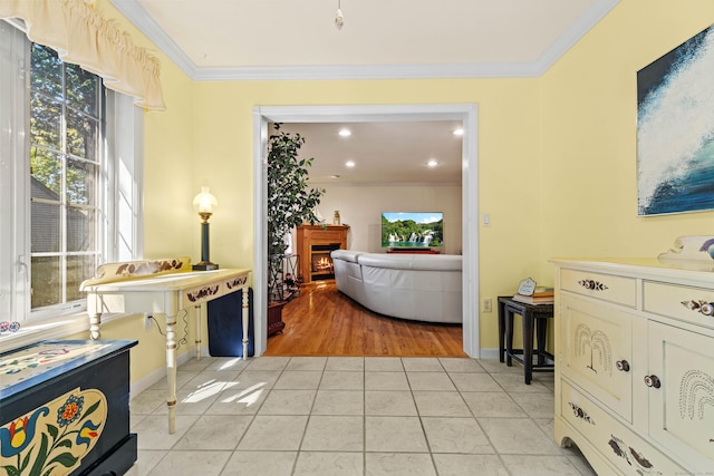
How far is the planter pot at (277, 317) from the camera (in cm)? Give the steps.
Edges: (275, 302), (275, 335)
Actual span: about 35.5 cm
Span in the image = 335 - 302 = 33 px
Focal length: about 310 px
Depth = focal length * actual span / span in the image = 310 * 35.5 / 33 = 333.5 cm
